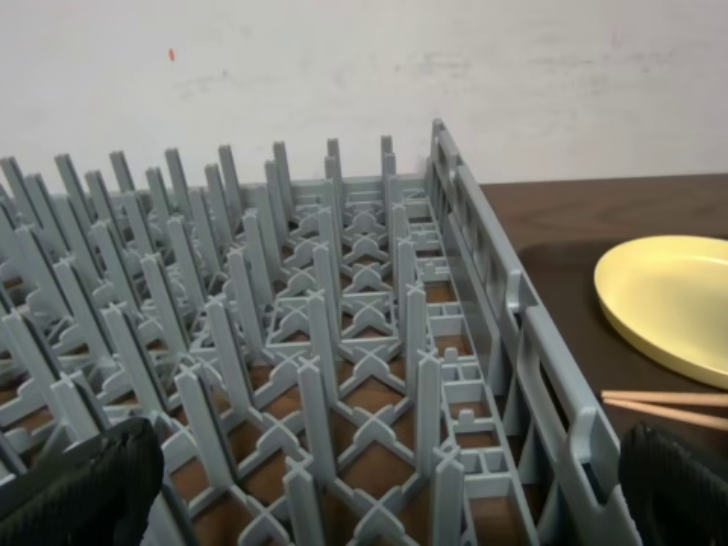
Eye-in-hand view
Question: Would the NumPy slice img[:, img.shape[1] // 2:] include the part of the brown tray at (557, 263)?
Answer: yes

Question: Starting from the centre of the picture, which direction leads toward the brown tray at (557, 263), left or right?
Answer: right

